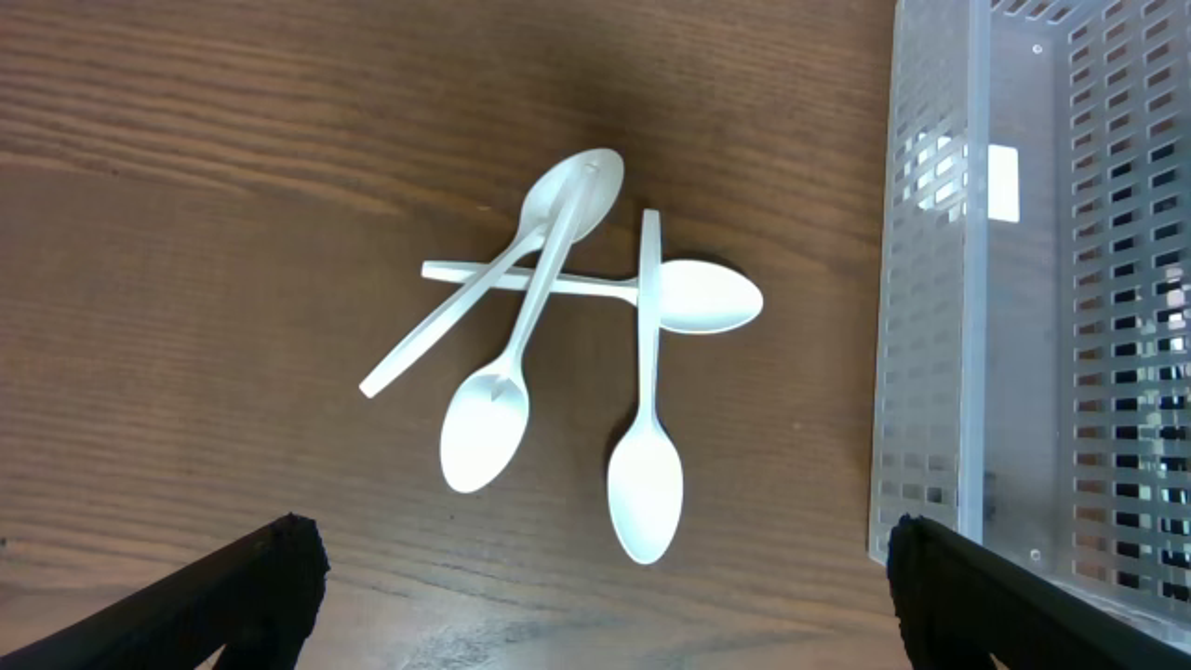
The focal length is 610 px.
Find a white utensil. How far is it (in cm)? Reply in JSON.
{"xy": [551, 188], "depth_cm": 30.2}
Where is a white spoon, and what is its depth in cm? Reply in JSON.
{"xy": [642, 466], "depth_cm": 28.4}
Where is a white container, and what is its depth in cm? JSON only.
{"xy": [1031, 427], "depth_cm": 31.8}
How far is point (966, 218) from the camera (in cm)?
24.1
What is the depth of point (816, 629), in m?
0.292
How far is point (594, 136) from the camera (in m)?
0.321
